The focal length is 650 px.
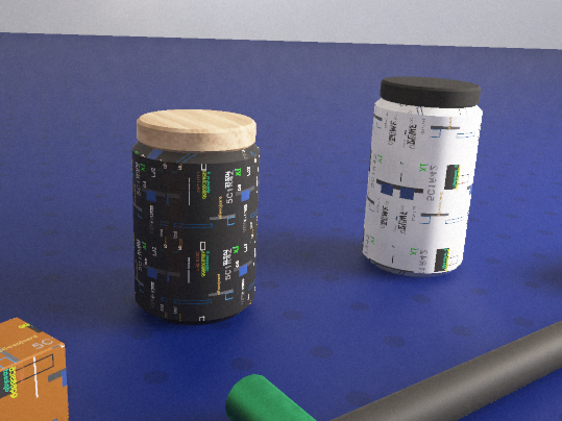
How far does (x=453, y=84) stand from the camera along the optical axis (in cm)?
50.3

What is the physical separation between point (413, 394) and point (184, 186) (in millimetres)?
180

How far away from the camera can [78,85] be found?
148.3 centimetres

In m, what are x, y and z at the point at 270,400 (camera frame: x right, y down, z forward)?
(-0.005, 0.090, 0.311)

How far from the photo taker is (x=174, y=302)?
0.422 metres

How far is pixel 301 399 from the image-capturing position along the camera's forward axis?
35.8 centimetres

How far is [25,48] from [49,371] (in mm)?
2263

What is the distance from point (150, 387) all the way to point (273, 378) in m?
0.069

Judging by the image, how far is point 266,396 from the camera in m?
0.314

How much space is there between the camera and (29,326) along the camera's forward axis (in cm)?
32.7

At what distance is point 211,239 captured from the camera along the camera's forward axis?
0.410 metres

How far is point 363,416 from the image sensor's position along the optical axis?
304 millimetres

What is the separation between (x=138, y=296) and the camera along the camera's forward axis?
442 mm

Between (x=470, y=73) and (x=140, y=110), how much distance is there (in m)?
1.422

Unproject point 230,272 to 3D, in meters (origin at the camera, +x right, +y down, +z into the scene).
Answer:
(-0.033, 0.040, 0.425)

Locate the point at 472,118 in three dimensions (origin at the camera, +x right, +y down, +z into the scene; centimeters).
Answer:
(14.6, -7.0, 49.0)
